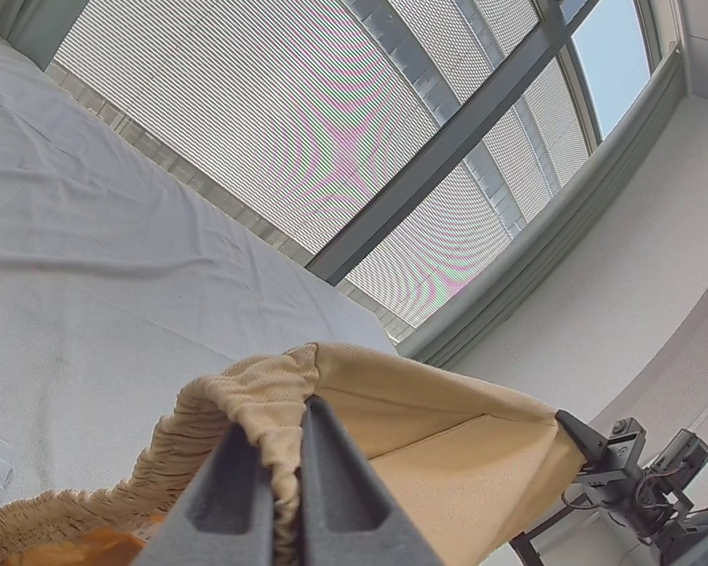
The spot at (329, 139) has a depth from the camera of 1.30 metres.
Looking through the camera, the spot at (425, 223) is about 1.64 metres away.
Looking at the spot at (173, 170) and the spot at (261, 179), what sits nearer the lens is the spot at (173, 170).
